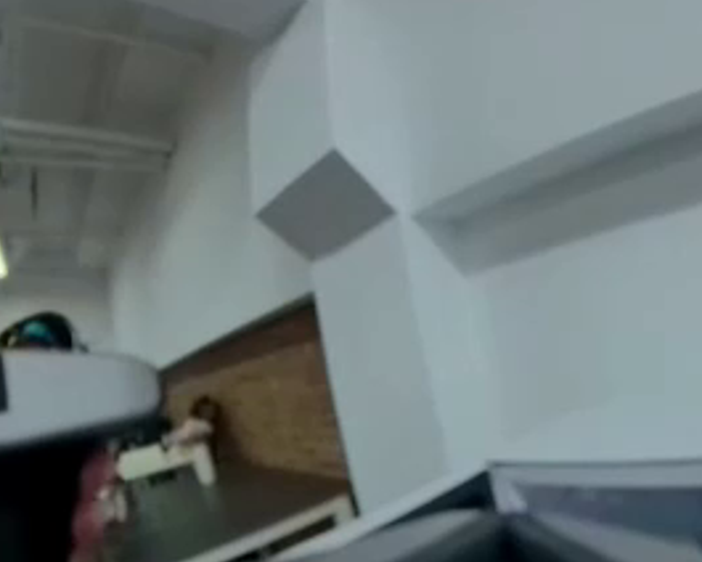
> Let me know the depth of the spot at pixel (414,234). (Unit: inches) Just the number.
36.7
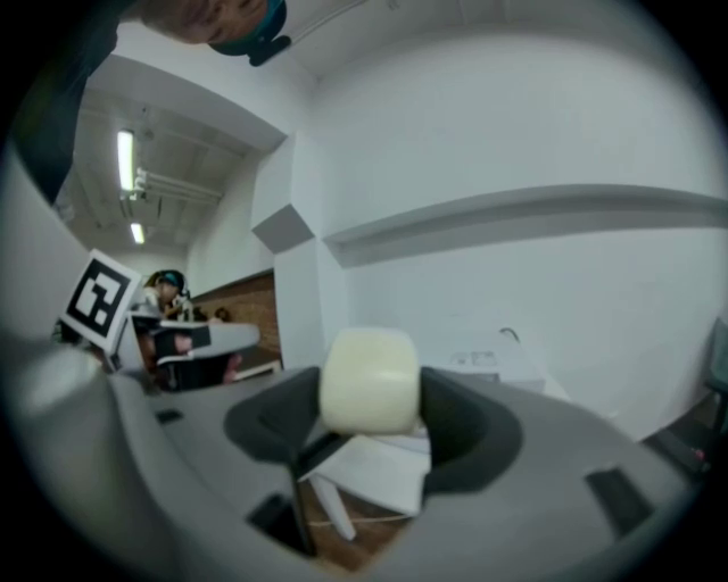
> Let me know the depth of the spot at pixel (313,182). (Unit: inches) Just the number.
32.4
